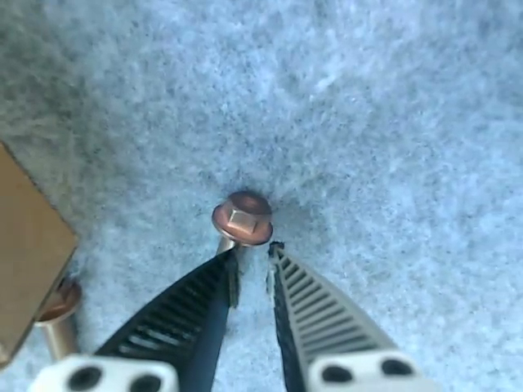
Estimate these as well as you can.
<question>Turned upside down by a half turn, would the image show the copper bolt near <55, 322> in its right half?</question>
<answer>Yes.</answer>
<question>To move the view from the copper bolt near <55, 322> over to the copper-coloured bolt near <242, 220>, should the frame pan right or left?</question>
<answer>Right.</answer>
